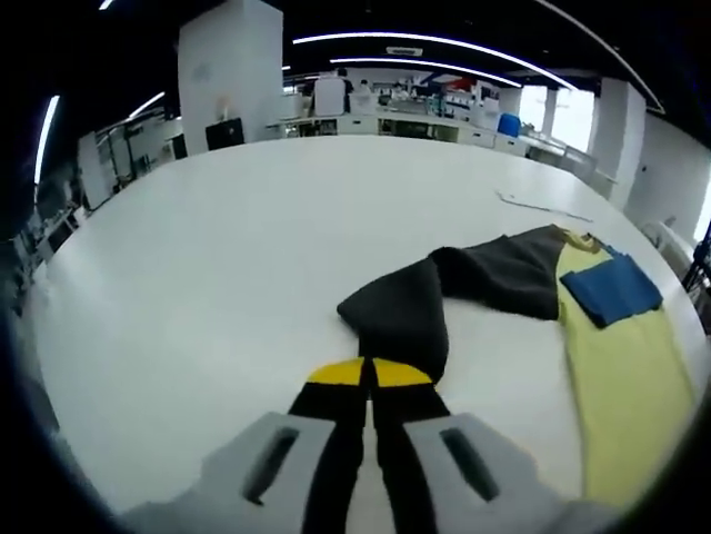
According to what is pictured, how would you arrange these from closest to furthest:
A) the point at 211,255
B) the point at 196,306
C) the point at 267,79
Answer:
the point at 196,306 < the point at 211,255 < the point at 267,79

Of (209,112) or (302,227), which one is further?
(209,112)

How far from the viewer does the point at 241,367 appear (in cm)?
14.5

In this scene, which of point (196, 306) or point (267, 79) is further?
point (267, 79)

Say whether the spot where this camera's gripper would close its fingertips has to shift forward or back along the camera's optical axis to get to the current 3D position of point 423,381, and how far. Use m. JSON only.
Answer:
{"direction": "back", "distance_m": 0.034}

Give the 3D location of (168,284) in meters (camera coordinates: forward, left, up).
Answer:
(0.208, 0.239, -0.025)

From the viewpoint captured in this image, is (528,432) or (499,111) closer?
(528,432)

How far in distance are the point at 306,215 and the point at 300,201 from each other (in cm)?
5.1

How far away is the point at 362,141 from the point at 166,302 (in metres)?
0.81

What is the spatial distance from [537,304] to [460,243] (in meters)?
0.12

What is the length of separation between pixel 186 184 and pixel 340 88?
1902 mm

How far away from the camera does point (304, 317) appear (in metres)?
0.19

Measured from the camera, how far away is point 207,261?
0.24 metres

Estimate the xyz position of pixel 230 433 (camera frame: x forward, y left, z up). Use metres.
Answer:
(0.104, 0.089, -0.112)

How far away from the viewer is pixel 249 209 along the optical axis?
35.0 centimetres

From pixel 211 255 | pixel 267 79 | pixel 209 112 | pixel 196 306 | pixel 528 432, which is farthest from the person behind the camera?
pixel 267 79

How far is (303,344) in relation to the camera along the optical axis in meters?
0.17

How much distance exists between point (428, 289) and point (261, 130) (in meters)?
2.73

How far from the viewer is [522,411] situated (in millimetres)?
114

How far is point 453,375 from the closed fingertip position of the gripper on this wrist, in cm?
7.4

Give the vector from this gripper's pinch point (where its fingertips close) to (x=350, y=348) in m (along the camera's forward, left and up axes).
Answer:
(0.040, 0.009, -0.012)

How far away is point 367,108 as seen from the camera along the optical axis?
6.296 feet

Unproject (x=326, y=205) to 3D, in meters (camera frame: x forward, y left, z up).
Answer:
(0.352, 0.061, 0.090)

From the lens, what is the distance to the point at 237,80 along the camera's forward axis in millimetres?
1589

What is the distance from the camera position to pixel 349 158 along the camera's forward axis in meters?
0.59

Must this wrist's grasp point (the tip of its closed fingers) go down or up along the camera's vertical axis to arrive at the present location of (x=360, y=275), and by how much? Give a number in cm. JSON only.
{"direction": "up", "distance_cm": 3.9}

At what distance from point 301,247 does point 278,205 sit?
138 millimetres
